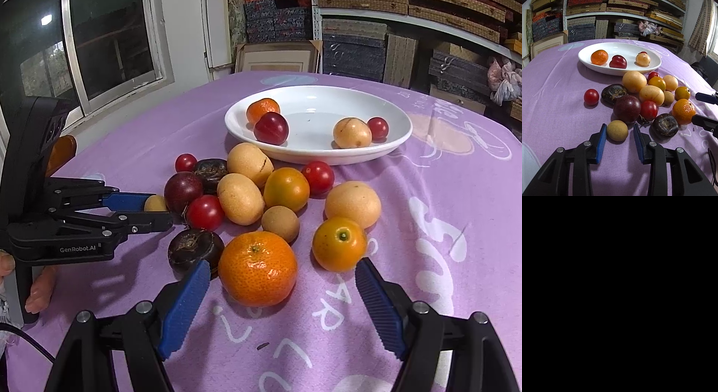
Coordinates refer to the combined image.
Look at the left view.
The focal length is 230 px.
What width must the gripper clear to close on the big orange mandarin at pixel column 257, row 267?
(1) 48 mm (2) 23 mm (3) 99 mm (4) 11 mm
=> 1
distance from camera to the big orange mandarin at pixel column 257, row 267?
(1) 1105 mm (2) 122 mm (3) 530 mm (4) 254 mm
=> 2
